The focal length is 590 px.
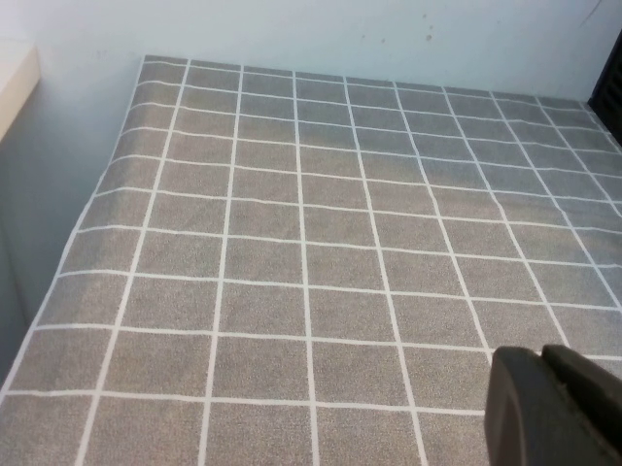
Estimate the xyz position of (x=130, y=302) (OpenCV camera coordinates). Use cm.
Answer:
(-9.9, 3.5, 33.0)

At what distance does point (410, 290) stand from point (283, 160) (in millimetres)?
162

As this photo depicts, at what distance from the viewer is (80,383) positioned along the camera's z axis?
286 mm

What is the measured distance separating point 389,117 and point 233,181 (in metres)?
0.18

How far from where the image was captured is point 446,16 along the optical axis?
0.56 m

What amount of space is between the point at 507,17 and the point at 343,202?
28.6 centimetres

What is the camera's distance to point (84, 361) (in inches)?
11.65

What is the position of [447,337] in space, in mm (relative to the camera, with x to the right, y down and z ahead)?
(81, 56, 338)

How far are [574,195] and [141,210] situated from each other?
0.34m

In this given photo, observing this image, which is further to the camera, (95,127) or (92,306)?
(95,127)

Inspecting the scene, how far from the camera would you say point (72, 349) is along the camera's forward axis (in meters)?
0.30

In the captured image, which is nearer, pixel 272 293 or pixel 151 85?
pixel 272 293

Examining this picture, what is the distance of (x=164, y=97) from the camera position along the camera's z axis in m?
0.52

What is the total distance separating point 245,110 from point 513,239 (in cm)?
25.3

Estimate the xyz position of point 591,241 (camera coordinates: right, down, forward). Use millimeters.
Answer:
(207, 0, 432)

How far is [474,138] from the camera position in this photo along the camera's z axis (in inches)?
21.11

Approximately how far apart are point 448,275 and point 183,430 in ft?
0.64

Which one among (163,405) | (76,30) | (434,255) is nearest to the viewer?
(163,405)

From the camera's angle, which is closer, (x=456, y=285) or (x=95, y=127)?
(x=456, y=285)

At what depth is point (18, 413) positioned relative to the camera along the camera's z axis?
0.886 feet

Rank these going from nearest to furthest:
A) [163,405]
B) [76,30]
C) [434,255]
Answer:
[163,405] → [434,255] → [76,30]

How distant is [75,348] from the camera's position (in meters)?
0.30

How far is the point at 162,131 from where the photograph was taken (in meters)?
0.47
